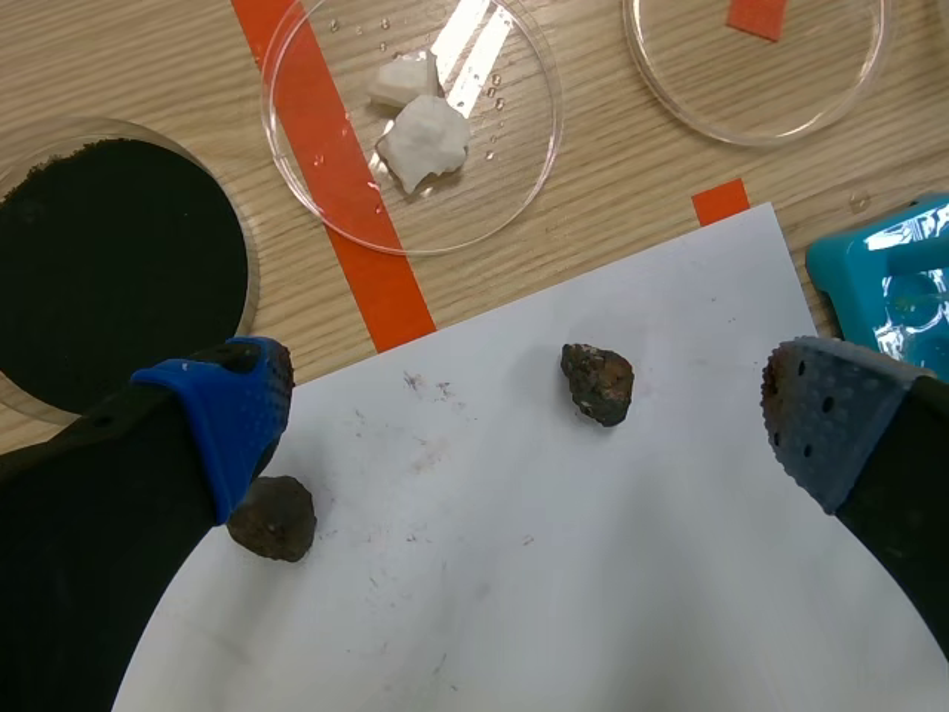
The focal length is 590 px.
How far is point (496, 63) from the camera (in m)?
0.191
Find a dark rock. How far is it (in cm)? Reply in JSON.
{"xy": [596, 383], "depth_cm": 17.3}
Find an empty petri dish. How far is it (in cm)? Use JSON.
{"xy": [756, 67], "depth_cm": 19.9}
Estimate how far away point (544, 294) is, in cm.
19.2
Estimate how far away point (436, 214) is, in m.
0.189
